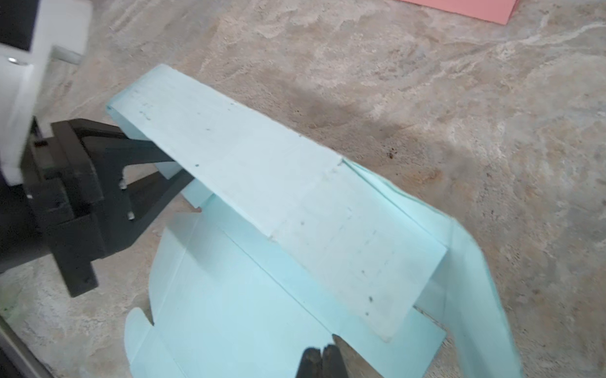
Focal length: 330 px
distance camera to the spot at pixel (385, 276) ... 10.6 cm
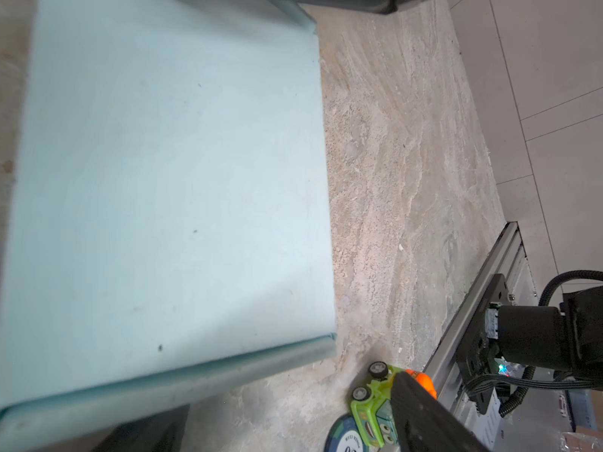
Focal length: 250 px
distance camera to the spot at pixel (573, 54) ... 44.7 cm
